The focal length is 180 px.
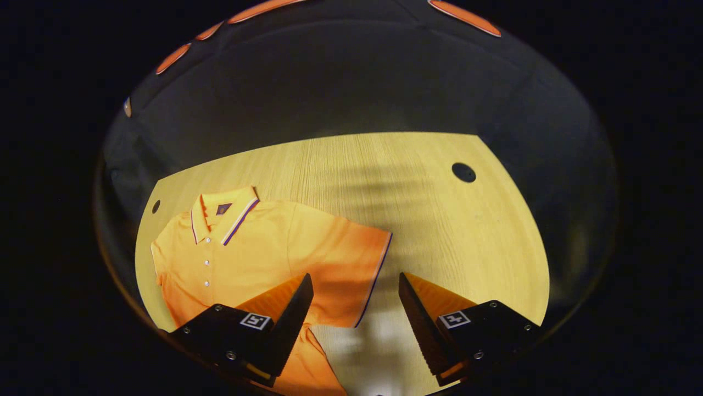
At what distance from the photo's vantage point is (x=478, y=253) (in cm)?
20.0

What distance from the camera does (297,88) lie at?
23.8 cm

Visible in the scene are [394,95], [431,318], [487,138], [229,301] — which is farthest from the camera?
[487,138]

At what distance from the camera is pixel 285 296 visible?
0.336 ft

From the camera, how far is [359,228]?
23.9 centimetres

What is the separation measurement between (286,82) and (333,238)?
0.30 m

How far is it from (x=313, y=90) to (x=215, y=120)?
0.811ft

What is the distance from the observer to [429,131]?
0.34 meters

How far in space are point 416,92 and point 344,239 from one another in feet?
1.02

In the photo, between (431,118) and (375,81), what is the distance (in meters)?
0.15

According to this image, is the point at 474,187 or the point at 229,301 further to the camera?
the point at 474,187

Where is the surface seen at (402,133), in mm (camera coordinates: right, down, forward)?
(109, -172, 349)

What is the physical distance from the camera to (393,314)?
168 mm

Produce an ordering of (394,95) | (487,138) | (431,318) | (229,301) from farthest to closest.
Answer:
(487,138)
(394,95)
(229,301)
(431,318)

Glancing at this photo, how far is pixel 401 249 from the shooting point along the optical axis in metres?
0.22

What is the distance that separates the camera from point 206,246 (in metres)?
0.22

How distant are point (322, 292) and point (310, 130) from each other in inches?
13.17

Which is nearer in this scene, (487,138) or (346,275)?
(346,275)

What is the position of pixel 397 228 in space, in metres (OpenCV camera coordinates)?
(0.062, 0.040, 0.234)

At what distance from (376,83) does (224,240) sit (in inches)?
15.47

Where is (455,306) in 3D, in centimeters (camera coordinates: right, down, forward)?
(6.5, 7.4, 7.9)

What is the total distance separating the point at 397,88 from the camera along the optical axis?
243mm

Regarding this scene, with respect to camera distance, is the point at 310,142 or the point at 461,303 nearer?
the point at 461,303
